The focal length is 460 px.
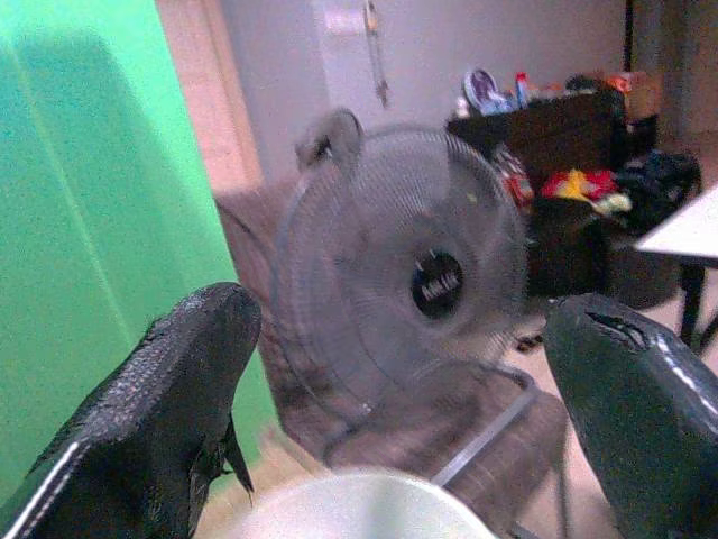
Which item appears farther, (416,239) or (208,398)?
(416,239)

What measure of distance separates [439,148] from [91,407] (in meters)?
0.579

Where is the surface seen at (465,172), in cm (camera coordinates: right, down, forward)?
(13.7, -13.2, 60.9)

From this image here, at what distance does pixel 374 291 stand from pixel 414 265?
6.3 cm

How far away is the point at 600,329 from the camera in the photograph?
0.076 metres

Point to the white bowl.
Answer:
(359, 512)

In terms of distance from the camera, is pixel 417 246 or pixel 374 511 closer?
pixel 374 511

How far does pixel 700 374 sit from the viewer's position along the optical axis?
0.210 ft

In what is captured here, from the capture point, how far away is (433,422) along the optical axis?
0.756 meters

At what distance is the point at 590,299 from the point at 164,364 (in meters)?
0.075

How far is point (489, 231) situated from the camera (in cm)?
63.1

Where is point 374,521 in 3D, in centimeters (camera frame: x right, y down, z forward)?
(0.8, 16.0, 29.3)

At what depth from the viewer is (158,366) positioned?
6.4 cm

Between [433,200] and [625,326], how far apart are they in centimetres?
53.3

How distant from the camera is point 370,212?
56.7 cm

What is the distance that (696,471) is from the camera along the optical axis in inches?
2.57

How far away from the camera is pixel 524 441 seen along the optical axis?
0.706 meters

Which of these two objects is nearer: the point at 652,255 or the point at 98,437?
the point at 98,437
